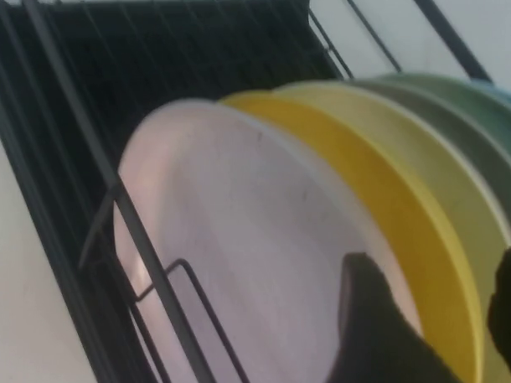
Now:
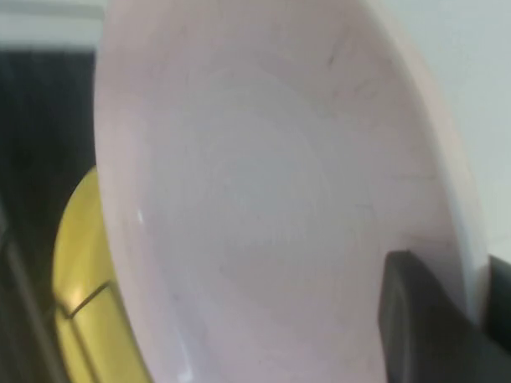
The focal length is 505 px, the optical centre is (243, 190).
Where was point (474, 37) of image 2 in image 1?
out of view
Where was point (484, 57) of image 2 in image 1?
out of view
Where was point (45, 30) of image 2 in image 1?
out of view
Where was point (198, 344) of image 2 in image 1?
hidden
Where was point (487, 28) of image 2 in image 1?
out of view
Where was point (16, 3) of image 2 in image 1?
out of view
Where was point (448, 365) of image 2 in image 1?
on the gripper
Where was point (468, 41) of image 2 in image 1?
out of view
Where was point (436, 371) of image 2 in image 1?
on the gripper
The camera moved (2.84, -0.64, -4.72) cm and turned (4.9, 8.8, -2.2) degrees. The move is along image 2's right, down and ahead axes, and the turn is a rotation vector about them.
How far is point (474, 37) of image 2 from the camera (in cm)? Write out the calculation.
Match in image 1: out of view, so can't triangulate
Depth by eye ≈ 31.1 cm
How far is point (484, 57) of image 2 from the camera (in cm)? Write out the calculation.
Match in image 1: out of view, so can't triangulate
Depth by eye ≈ 31.1 cm
